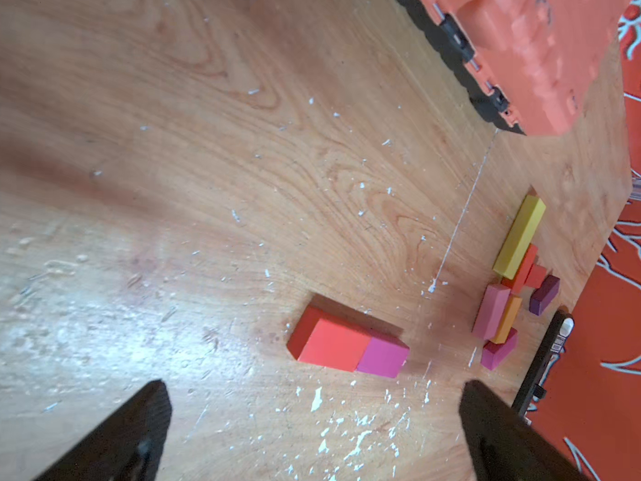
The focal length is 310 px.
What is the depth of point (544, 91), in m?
0.192
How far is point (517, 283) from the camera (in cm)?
36.9
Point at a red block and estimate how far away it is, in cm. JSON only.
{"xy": [328, 341], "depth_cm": 20.3}
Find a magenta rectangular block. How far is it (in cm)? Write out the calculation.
Pixel: (495, 296)
Opposite edges: (481, 339), (500, 284)
Span in the image = √((500 − 481)² + (339 − 284)²) = 58 px
Physical span ≈ 6.5 cm
Depth = focal length × physical span / span in the image = 310 × 6.5 / 58 = 34.7 cm
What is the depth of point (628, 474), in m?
0.560
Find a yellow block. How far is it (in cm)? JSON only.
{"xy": [520, 237], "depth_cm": 34.0}
